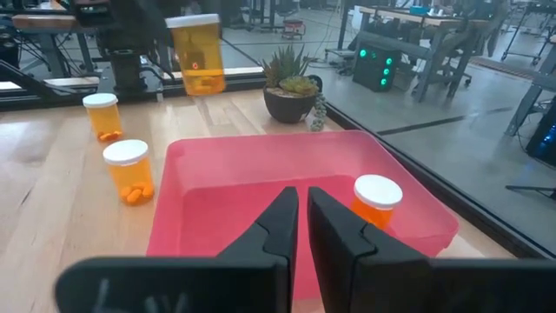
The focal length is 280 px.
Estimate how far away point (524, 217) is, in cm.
165.8
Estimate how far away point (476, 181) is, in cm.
195.3
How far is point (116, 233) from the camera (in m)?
0.288
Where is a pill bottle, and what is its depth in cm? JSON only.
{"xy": [126, 153], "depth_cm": 29.9}
